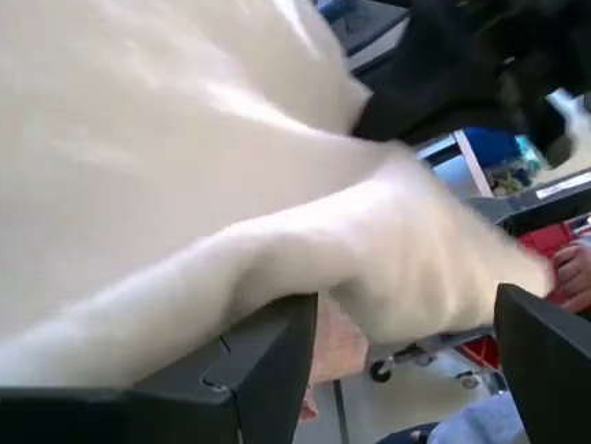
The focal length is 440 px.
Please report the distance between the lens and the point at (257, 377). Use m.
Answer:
approximately 0.065 m
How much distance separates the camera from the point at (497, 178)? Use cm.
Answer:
approximately 194.7 cm
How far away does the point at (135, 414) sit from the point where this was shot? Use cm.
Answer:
approximately 3.9 cm
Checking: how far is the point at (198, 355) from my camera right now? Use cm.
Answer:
approximately 7.0 cm
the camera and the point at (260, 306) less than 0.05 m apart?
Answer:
nope
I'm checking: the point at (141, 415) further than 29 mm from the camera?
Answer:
yep
